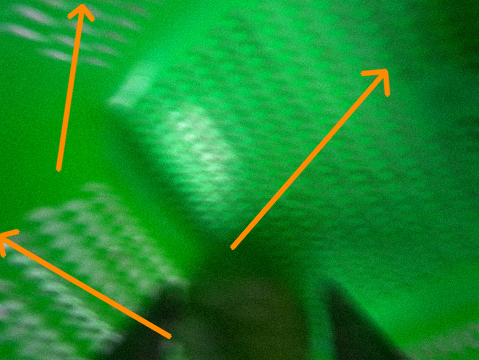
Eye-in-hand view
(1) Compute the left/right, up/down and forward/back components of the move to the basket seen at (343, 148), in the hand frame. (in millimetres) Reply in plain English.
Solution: 51 millimetres to the right, 47 millimetres up and 48 millimetres forward in the hand's frame.
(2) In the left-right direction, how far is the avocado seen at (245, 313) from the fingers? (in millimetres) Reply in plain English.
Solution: Roughly 2 millimetres to the left.
